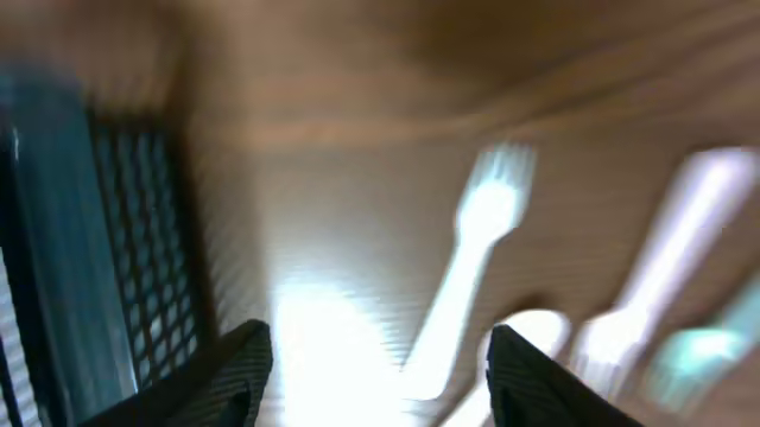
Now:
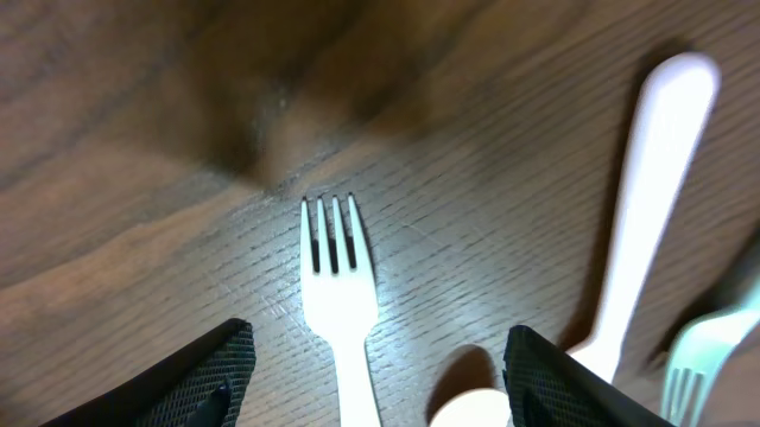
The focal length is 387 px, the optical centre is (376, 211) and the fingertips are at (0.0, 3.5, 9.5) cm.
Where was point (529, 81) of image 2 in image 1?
[633, 129]
